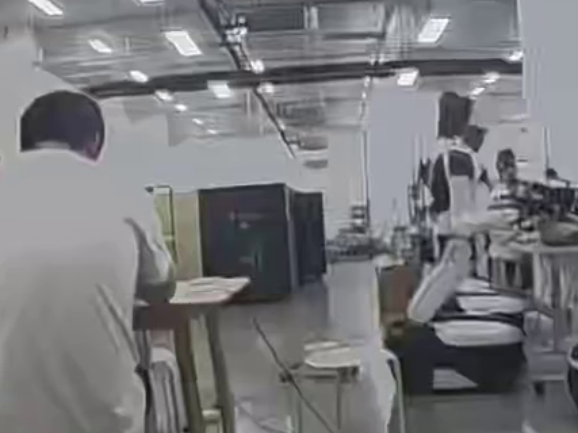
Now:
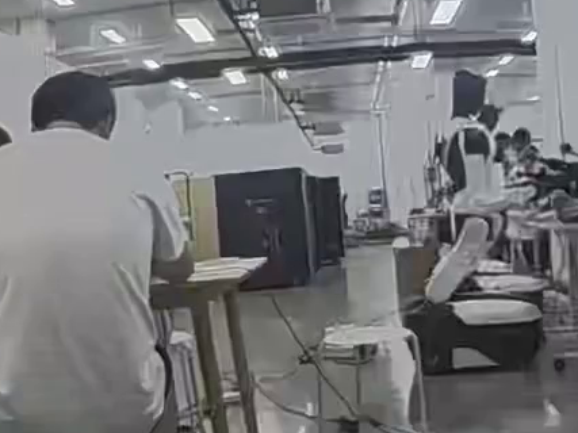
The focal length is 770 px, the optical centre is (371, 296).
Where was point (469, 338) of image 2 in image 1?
[449, 360]
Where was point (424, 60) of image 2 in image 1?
[410, 77]
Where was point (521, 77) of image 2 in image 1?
[507, 96]
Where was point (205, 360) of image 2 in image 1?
[185, 379]
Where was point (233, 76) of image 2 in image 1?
[219, 89]
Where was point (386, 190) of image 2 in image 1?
[369, 205]
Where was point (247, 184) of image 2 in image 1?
[230, 199]
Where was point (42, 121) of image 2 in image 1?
[31, 142]
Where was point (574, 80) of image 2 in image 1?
[559, 102]
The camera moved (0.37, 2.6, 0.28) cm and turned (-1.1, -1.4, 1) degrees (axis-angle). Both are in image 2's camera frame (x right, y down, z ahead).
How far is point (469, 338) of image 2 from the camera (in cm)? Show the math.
In image 1: (449, 360)
Lens distortion: small
Without the rotation = (449, 360) rotated by (1.1, 1.4, -1) degrees = (469, 344)
Parallax in y = 344 − 338 = 6 px, too small to triangulate
Depth by eye ≈ 382.8 cm
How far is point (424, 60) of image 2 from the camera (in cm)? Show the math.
In image 1: (410, 77)
Lens distortion: too large to triangulate
Depth by eye ≈ 817.8 cm
